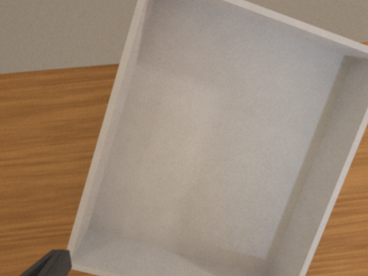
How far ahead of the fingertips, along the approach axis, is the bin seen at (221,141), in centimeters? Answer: 19.9
